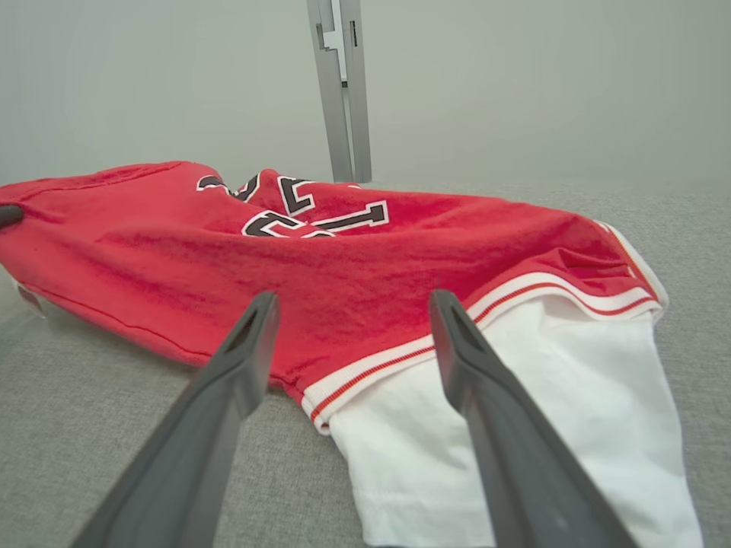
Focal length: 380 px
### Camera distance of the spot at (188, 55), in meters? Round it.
0.63

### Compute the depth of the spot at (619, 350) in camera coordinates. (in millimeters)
151

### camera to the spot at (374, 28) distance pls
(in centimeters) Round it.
57

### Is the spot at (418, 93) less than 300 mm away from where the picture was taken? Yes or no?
no

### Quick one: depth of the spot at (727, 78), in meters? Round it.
0.55

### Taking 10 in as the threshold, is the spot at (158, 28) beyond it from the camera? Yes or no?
yes

